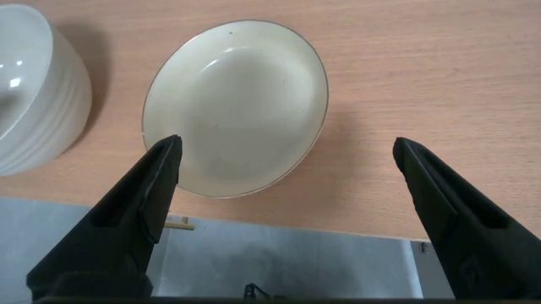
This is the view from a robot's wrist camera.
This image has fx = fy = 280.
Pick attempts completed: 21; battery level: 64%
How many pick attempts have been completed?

21 pick attempts

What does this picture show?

It shows a pale round dish and part of a deeper white vessel on a wooden surface, with a gripper's black fingers in the foreground and a grey area below the surface's edge.

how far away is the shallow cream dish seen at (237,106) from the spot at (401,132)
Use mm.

Approx. 122 mm.

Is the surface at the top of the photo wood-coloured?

Yes, it is a light brown wood colour.

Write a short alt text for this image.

Two black gripper fingers reach over a wooden surface holding a shallow cream dish and a white bowl-like container.

